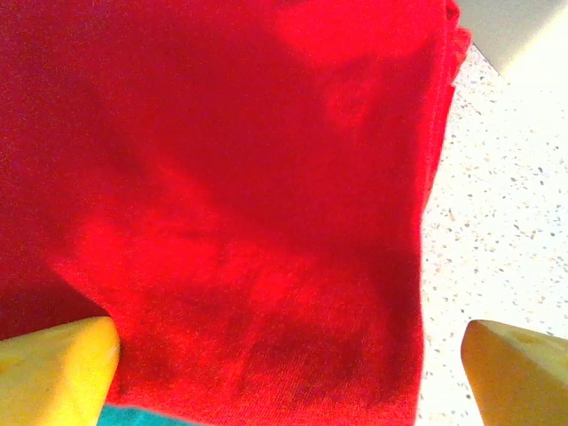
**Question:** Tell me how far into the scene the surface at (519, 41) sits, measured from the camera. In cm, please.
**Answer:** 26.7 centimetres

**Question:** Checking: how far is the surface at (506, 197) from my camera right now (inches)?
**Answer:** 9.5 inches

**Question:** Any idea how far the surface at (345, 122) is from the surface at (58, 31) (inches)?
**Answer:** 4.7 inches

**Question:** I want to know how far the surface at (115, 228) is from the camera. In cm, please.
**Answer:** 11.3 centimetres

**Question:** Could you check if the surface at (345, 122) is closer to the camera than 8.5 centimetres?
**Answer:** nope

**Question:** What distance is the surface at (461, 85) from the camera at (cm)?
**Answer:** 28.2 centimetres

